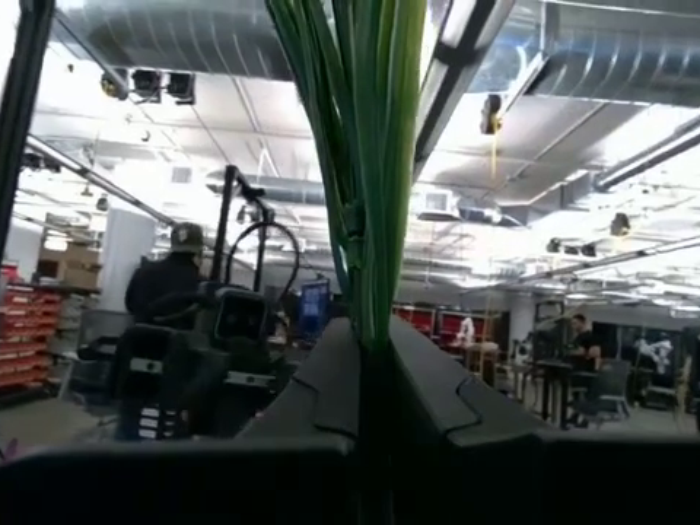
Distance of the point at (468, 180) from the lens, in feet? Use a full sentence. From the lens, the point at (468, 180) is about 17.4 ft away.
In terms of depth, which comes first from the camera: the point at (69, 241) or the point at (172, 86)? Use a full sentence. Depth-wise, of the point at (69, 241) and the point at (172, 86), the nearer is the point at (172, 86).
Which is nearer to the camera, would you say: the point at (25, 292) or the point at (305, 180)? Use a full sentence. Of the two, the point at (25, 292) and the point at (305, 180), the one nearest the camera is the point at (25, 292).
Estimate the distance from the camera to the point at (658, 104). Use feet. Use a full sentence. The photo places the point at (658, 104) at a depth of 9.4 ft.
